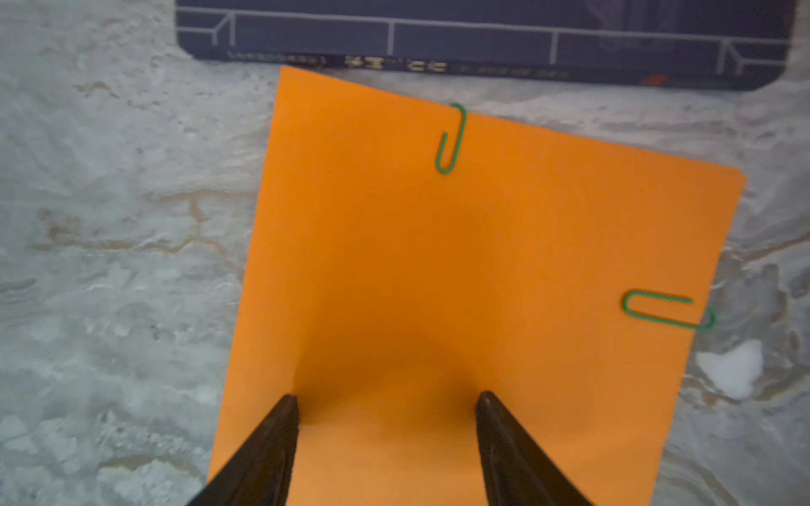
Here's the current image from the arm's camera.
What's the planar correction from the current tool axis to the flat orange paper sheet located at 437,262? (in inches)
Right: 0.6 in; up: 1.7 in.
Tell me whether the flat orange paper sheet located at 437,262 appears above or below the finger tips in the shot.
Above.
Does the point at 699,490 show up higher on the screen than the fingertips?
No.
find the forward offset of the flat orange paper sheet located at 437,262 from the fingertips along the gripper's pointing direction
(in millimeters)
17 mm.
